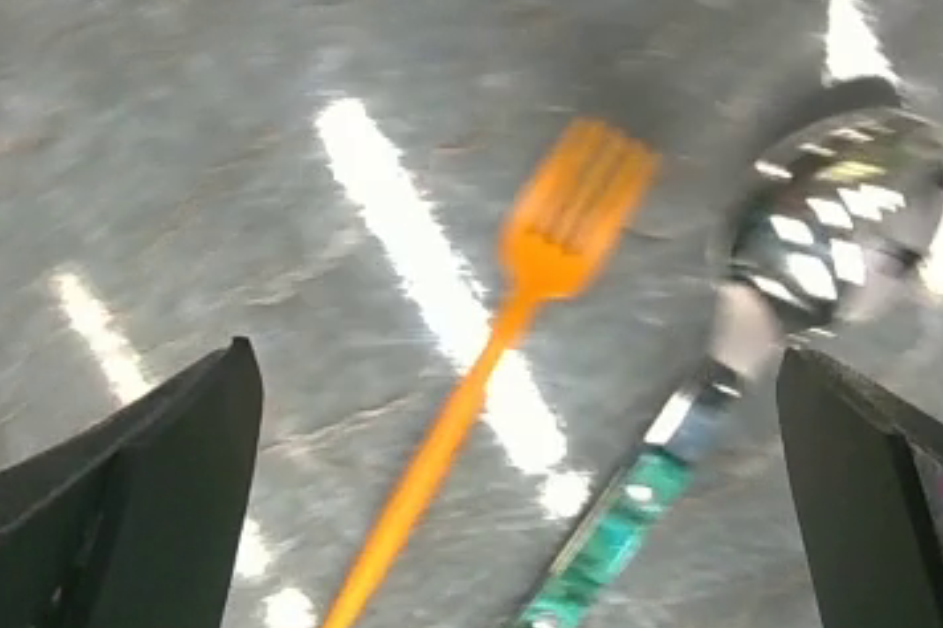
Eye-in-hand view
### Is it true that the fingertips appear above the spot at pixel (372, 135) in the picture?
no

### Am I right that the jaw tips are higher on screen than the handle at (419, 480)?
yes

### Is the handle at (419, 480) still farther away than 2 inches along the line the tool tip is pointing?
no

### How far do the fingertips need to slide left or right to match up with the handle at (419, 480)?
left: 2.6 centimetres

